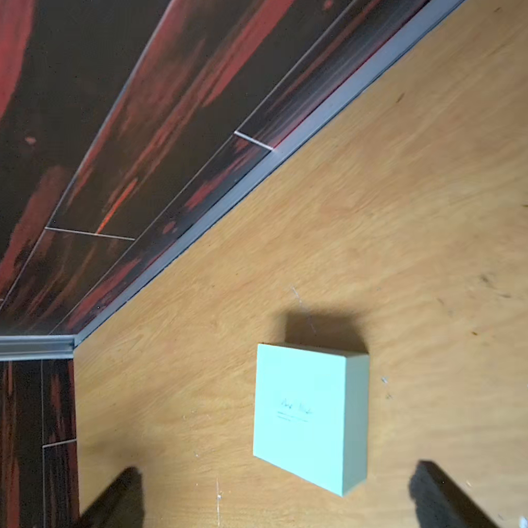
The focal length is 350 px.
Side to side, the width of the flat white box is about 9.5 cm.
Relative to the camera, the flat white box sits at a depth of 26.7 cm.
